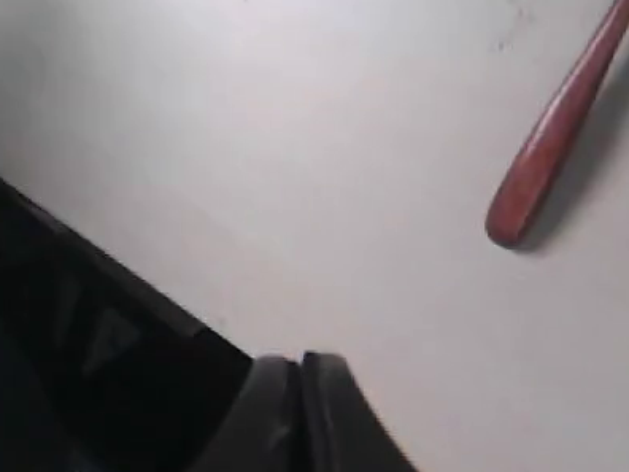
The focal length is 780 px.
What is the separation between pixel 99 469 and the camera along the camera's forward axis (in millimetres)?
390

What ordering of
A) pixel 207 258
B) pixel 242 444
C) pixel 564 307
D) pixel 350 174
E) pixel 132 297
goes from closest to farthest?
pixel 242 444 → pixel 564 307 → pixel 350 174 → pixel 207 258 → pixel 132 297

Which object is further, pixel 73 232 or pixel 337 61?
pixel 73 232

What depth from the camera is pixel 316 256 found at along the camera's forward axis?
1.044 ft

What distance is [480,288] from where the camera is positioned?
283 millimetres

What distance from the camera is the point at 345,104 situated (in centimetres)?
30.9

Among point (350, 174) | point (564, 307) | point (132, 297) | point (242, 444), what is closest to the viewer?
point (242, 444)

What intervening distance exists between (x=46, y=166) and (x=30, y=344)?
0.321ft

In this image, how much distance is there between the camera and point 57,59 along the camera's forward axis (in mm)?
398

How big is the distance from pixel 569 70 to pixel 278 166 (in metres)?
0.122

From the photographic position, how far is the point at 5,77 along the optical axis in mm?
420

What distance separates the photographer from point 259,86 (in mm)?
331

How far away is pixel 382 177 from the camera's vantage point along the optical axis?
0.302m

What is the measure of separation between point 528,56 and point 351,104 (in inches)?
2.78

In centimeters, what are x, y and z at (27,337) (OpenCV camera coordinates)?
(-15.5, 5.5, 42.7)

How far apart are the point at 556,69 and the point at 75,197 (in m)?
0.243

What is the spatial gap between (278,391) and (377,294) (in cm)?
20.5

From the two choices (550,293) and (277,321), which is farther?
(277,321)

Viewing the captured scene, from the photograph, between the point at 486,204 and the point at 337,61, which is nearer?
the point at 486,204

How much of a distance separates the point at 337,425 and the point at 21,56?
0.375m

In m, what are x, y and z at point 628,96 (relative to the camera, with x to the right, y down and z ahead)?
(0.102, -0.045, 0.255)

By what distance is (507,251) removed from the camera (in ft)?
0.909

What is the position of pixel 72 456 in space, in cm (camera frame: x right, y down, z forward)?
(-12.4, 11.3, 40.7)
